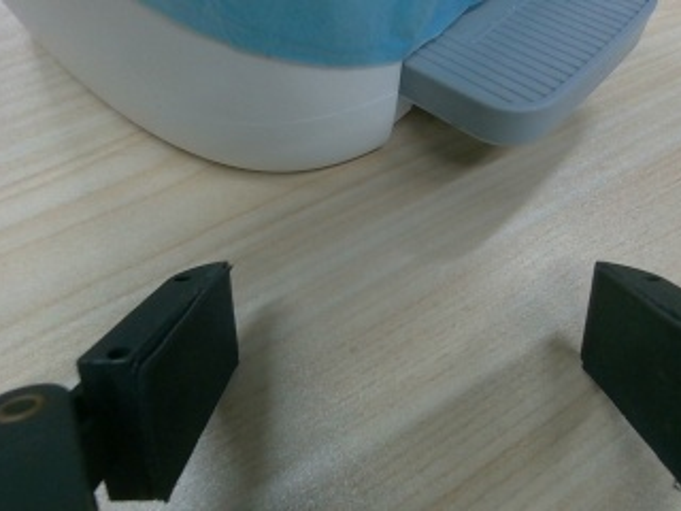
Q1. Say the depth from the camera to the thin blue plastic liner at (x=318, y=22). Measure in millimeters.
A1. Around 94 millimeters.

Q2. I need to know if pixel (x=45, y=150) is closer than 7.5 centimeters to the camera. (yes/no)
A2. no

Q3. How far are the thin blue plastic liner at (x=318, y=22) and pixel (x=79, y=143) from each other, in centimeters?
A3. Somewhere around 9.0 centimeters.

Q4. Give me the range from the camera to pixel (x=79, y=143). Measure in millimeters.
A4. Roughly 144 millimeters.

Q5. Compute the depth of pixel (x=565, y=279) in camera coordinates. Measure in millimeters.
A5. I'd say 116 millimeters.

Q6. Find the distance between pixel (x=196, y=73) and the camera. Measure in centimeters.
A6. Estimated at 10.7 centimeters.

